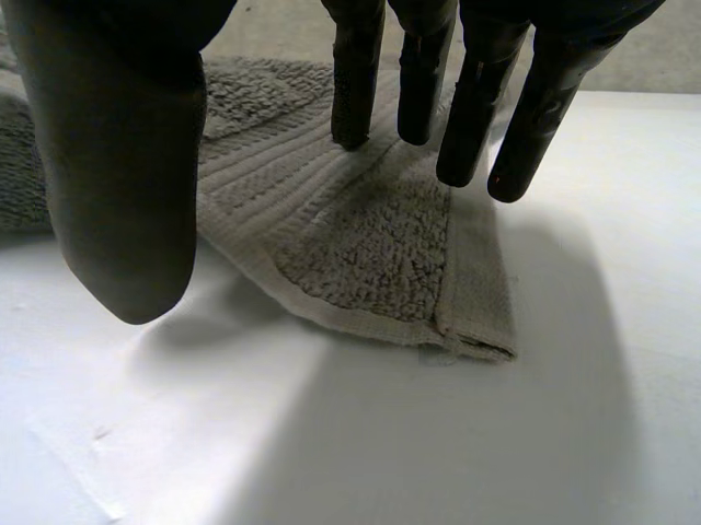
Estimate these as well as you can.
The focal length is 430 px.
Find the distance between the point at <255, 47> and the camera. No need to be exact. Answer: around 67 cm
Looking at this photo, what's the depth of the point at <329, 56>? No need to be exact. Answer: around 64 cm
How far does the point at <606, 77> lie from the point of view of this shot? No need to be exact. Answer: around 53 cm
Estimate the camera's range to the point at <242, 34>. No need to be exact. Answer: around 67 cm
